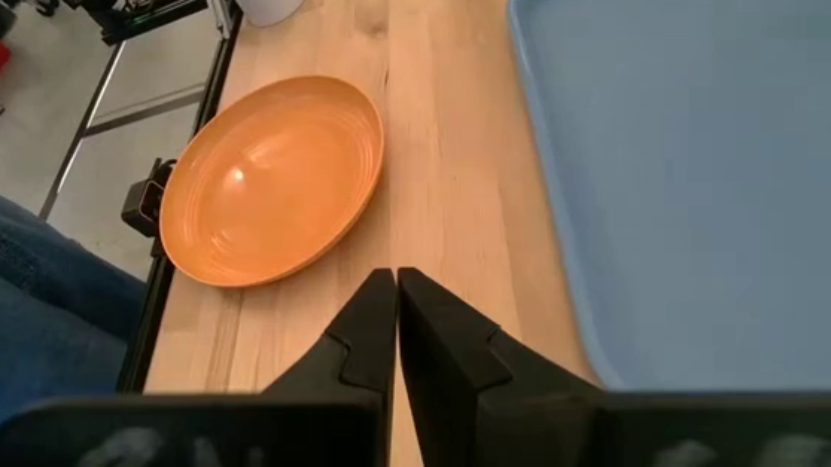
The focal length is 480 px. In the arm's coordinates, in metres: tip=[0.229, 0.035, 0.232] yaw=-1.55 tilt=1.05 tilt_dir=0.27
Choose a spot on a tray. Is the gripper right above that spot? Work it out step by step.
Tray: at (673, 33)
Where the gripper would land: (528, 460)
Offset right in the picture ≈ 0.189 m
Offset up in the picture ≈ 0.315 m
Picture right, in the arm's axes = (cos(yaw), sin(yaw)) = (cos(-1.55), sin(-1.55)) = (0.021, -1.000)
Picture up, in the arm's axes = (-sin(yaw), cos(yaw)) = (1.000, 0.021)
Move = offset right × picture right + offset up × picture up = 0.189 × (0.021, -1.000) + 0.315 × (1.000, 0.021) = (0.319, -0.182) m
New position = tip + move = (0.229, 0.035) + (0.319, -0.182) = (0.548, -0.147) m
Distance to move = √(0.319² + (-0.182)²) = 0.367 m
Lined up (within 0.02 m)? 0.367 ≥ 0.02, so no
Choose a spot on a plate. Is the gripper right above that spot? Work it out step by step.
Plate: at (276, 173)
Where the gripper would land: (528, 460)
Offset right in the picture ≈ -0.197 m
Offset up in the picture ≈ 0.285 m
Picture right, in the arm's axes = (cos(yaw), sin(yaw)) = (cos(-1.55), sin(-1.55)) = (0.021, -1.000)
Picture up, in the arm's axes = (-sin(yaw), cos(yaw)) = (1.000, 0.021)
Move = offset right × picture right + offset up × picture up = -0.197 × (0.021, -1.000) + 0.285 × (1.000, 0.021) = (0.281, 0.203) m
New position = tip + move = (0.229, 0.035) + (0.281, 0.203) = (0.510, 0.238) m
Distance to move = √(0.281² + 0.203²) = 0.347 m
Lined up (within 0.02 m)? 0.347 ≥ 0.02, so no
